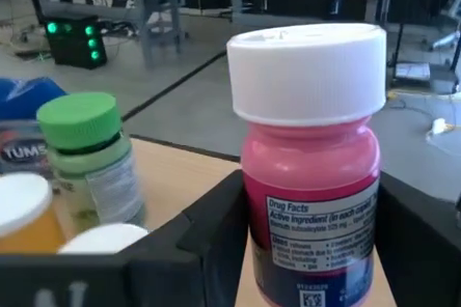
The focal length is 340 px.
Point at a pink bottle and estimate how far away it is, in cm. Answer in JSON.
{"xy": [307, 70], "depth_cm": 6.8}
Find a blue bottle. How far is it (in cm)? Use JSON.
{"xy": [9, 98], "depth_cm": 23.5}
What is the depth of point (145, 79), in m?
3.086
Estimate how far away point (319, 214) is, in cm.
7.9
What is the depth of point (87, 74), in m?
3.184
